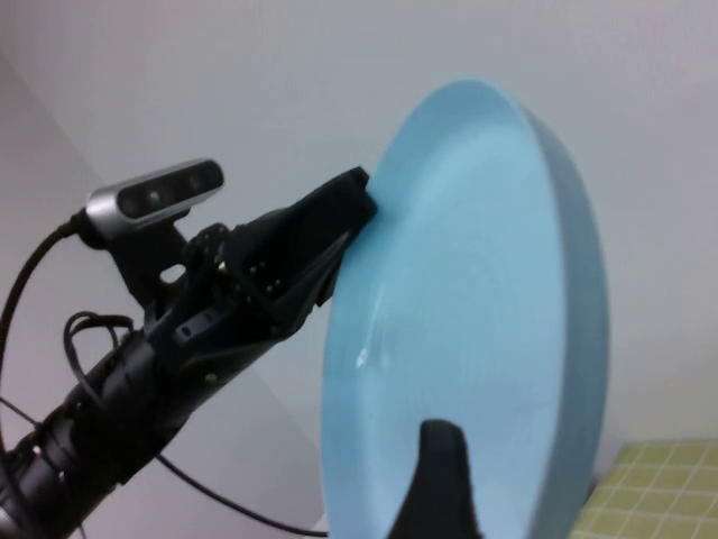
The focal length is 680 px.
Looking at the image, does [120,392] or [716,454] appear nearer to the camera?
[120,392]

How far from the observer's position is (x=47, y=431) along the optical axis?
38.2cm

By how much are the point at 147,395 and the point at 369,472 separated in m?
0.123

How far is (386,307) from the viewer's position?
303mm

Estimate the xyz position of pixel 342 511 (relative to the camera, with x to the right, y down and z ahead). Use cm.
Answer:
(-0.6, 9.9, 29.8)

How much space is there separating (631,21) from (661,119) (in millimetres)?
75

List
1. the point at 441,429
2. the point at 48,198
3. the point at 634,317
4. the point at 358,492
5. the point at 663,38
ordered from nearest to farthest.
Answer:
1. the point at 441,429
2. the point at 358,492
3. the point at 663,38
4. the point at 634,317
5. the point at 48,198

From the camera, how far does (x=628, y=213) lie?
57.7cm

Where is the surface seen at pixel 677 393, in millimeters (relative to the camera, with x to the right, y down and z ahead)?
(324, 111, 694)

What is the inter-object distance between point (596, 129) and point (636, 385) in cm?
31.2

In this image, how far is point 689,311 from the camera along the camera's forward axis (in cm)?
61.7

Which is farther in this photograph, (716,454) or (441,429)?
(716,454)

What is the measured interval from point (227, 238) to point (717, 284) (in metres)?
0.455

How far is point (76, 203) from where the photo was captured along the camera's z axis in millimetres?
1161

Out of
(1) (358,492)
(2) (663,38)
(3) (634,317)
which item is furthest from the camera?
(3) (634,317)

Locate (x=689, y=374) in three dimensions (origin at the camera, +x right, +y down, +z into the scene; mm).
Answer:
(324, 88, 670)

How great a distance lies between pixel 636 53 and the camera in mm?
478

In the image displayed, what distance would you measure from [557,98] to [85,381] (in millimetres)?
406

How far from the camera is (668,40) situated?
18.15 inches

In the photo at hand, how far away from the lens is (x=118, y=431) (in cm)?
36.3

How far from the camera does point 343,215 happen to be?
30.0 cm

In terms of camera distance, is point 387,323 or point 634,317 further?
point 634,317

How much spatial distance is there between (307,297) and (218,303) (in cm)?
4.1
